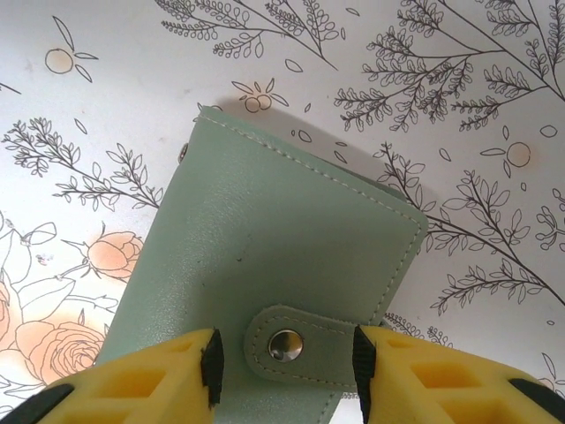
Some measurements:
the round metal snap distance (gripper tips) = 0.2 inches
